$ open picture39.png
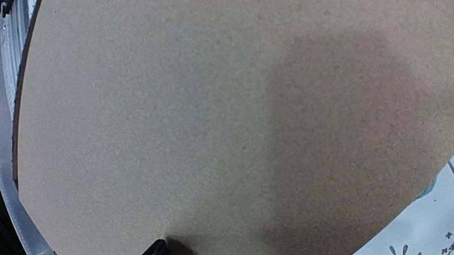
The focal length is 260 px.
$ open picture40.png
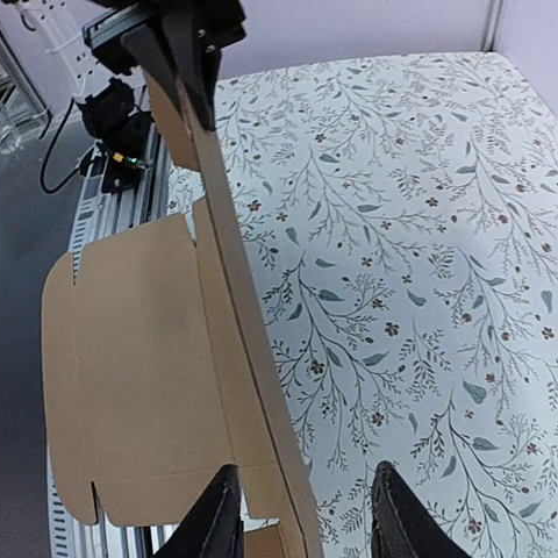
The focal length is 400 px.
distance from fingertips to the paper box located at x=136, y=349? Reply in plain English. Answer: The distance separating the paper box located at x=136, y=349 from the fingertips is 0.406 meters.
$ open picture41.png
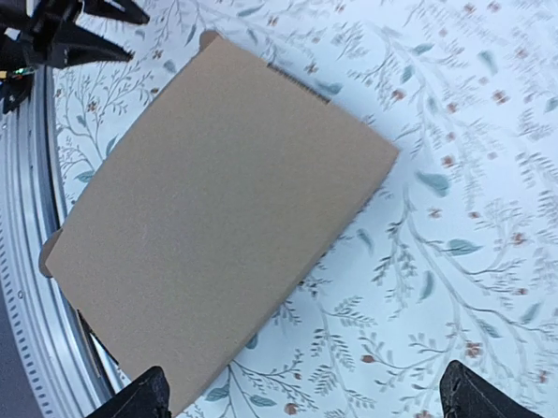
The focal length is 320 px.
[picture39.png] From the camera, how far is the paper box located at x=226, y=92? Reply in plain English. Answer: The camera's distance to the paper box located at x=226, y=92 comes out to 0.076 meters.
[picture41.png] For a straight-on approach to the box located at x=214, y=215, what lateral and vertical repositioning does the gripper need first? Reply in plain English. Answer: To center the box located at x=214, y=215 on the tool axis, the gripper moves 0.059 meters left and 0.003 meters up.
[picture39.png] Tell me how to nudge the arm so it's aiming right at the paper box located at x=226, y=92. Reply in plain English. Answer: To center the paper box located at x=226, y=92 on the tool axis, the gripper moves 0.006 meters left and 0.063 meters up.
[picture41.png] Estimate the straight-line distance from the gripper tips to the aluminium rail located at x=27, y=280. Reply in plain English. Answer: Distance from the fingertips to the aluminium rail located at x=27, y=280: 0.399 meters.
